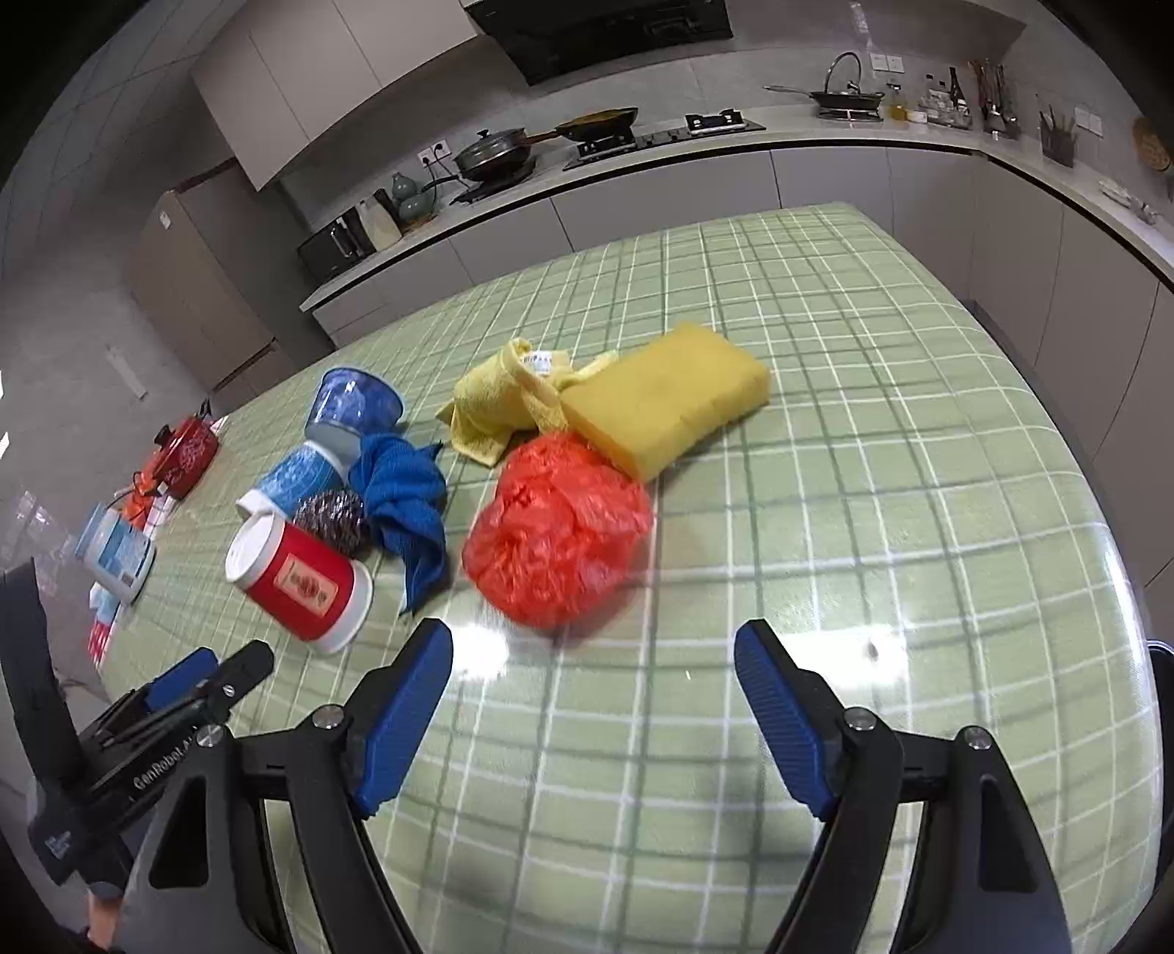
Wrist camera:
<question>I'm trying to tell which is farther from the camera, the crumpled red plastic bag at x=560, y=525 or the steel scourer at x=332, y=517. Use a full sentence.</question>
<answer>Of the crumpled red plastic bag at x=560, y=525 and the steel scourer at x=332, y=517, the more remote from the camera is the steel scourer.</answer>
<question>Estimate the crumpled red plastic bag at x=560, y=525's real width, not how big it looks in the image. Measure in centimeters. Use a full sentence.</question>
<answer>The width across the crumpled red plastic bag at x=560, y=525 works out to 7.1 cm.</answer>
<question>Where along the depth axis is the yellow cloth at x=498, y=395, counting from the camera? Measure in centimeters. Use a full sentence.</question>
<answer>The z-distance from the camera to the yellow cloth at x=498, y=395 is 25.2 cm.</answer>
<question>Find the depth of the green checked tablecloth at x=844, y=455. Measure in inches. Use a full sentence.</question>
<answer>The estimated depth of the green checked tablecloth at x=844, y=455 from the camera is 8.0 in.</answer>
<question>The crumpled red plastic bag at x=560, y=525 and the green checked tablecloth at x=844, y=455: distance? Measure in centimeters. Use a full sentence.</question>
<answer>Measured in 3D, the distance from the crumpled red plastic bag at x=560, y=525 to the green checked tablecloth at x=844, y=455 is 14.6 cm.</answer>
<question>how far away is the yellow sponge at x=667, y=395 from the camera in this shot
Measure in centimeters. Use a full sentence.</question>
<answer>Along the camera's viewing axis, the yellow sponge at x=667, y=395 is 22.2 cm out.</answer>
